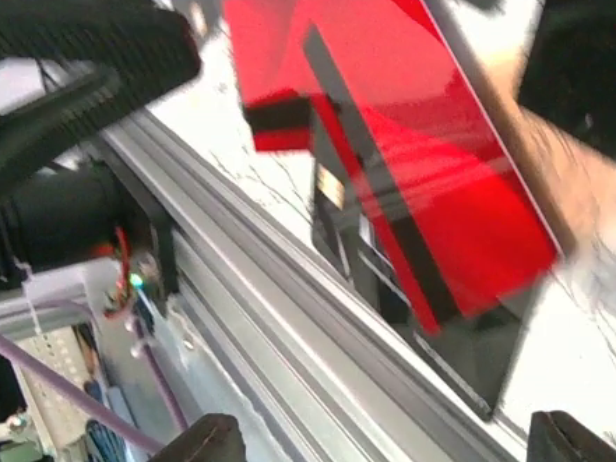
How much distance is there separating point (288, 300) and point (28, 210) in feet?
0.738

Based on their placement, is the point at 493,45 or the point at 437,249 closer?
the point at 493,45

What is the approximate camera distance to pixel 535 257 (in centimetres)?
11.0

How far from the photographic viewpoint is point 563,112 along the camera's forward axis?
9.9 cm

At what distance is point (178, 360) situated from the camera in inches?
15.54

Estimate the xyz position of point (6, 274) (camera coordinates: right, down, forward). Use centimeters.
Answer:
(-17.5, 2.5, 37.4)

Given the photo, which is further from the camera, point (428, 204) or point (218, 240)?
point (218, 240)

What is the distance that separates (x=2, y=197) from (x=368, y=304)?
95mm

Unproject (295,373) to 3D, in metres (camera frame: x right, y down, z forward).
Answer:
(-0.004, 0.055, 0.236)

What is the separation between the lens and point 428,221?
138 mm

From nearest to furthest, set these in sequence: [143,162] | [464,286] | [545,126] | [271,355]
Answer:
[545,126] → [464,286] → [271,355] → [143,162]

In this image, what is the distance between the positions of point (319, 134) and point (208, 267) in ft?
0.485

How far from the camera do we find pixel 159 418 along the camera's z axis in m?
0.499

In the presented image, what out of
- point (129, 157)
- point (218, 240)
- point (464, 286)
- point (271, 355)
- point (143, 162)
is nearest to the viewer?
point (464, 286)

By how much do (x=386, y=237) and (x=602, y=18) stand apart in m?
0.080

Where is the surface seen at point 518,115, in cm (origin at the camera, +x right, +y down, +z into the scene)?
(3.9, -2.2, 10.8)

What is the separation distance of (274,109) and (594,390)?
0.131 meters

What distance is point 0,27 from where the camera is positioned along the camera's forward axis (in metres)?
0.104

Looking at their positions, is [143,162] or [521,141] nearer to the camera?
[521,141]

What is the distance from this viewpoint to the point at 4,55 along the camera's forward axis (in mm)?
108

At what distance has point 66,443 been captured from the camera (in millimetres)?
903

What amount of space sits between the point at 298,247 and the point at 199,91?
95mm

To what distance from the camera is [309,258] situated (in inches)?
7.95
